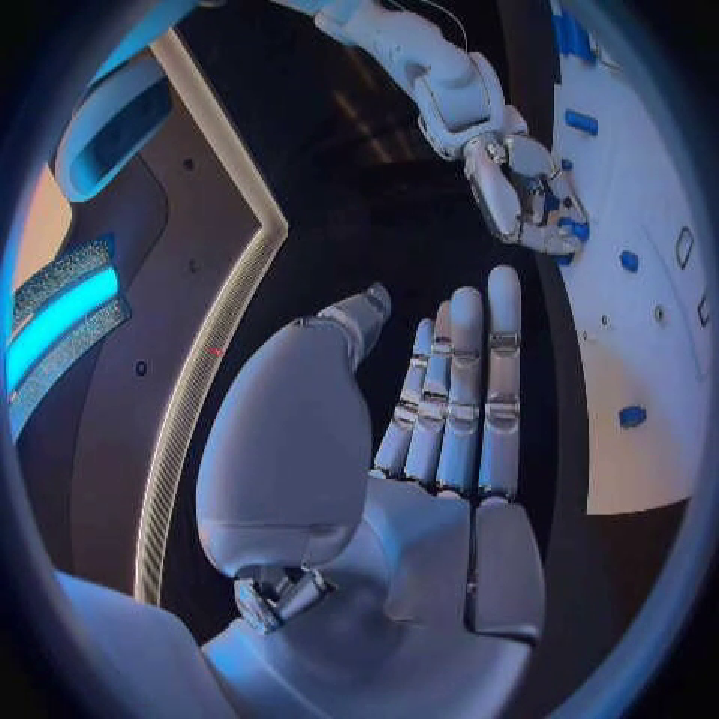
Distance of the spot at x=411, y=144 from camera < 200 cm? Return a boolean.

true

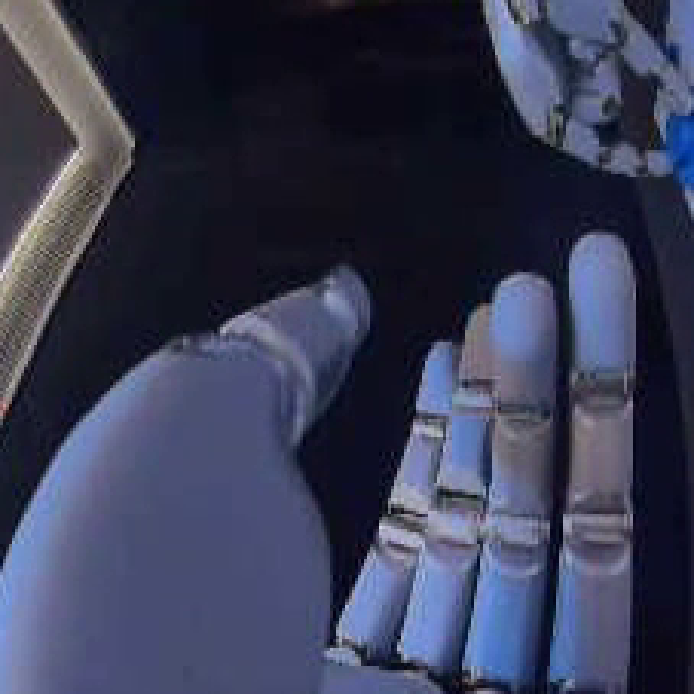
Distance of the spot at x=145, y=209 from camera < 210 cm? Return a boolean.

true

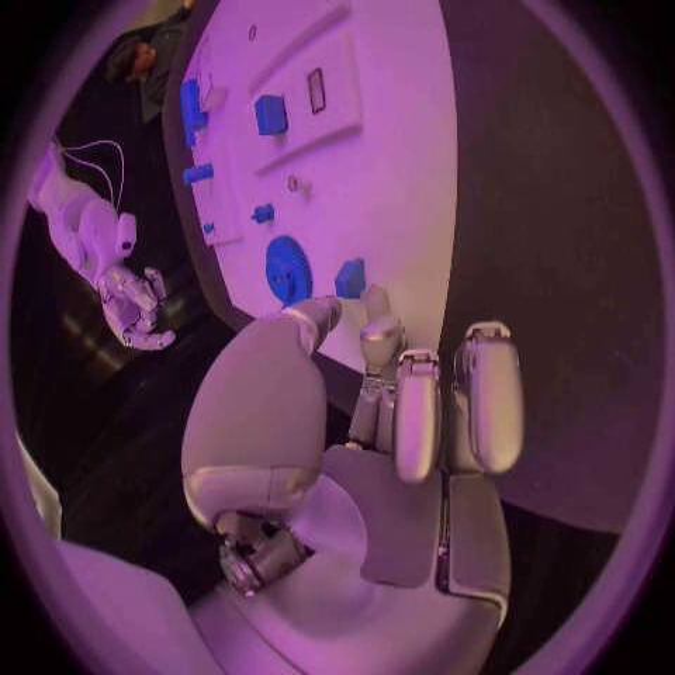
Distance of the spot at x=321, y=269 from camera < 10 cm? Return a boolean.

false

